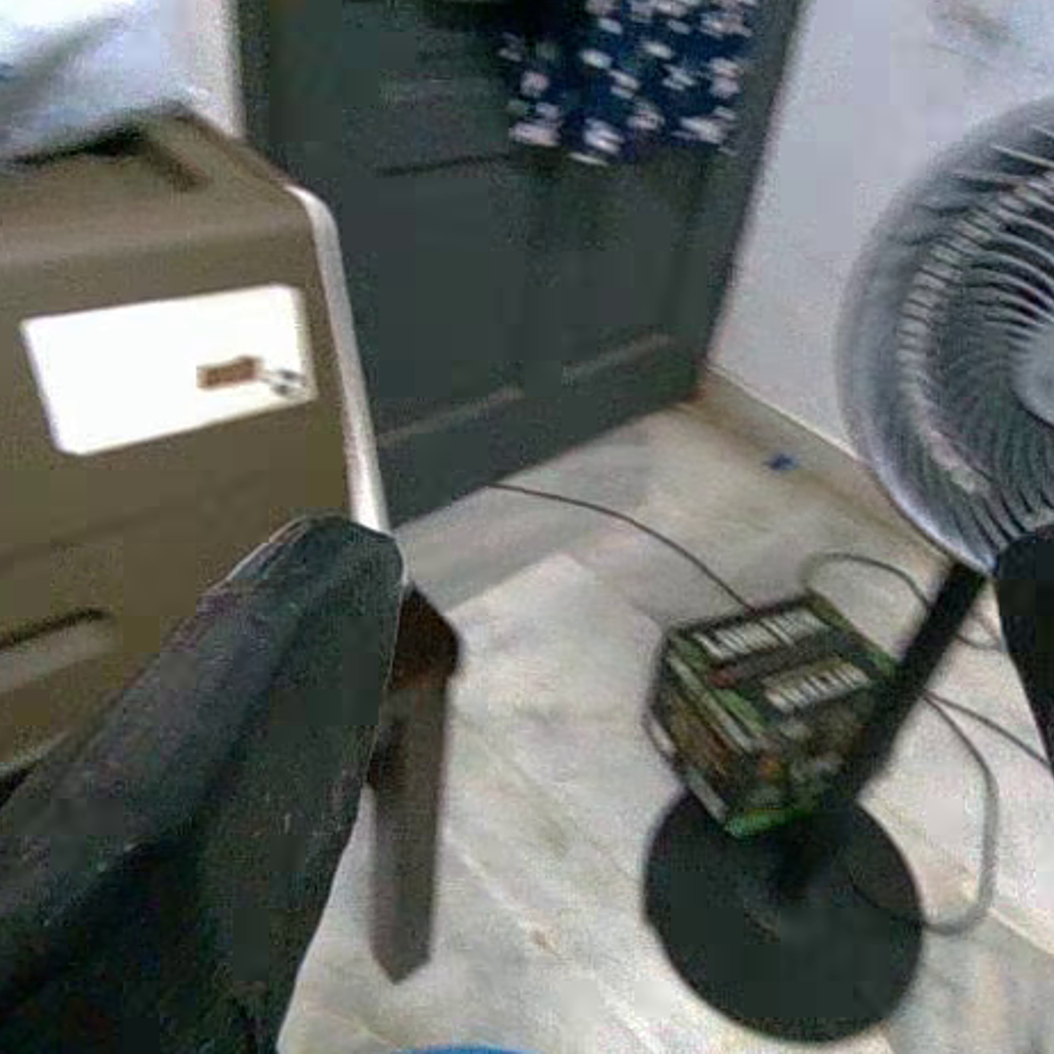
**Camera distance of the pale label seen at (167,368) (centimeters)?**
35.9

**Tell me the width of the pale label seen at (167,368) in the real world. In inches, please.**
2.0

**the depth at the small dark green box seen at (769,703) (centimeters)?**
93.6

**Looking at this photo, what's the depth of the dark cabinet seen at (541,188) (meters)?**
1.125

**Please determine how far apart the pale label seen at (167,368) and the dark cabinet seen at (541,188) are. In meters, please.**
0.836

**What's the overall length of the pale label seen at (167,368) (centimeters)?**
10.0

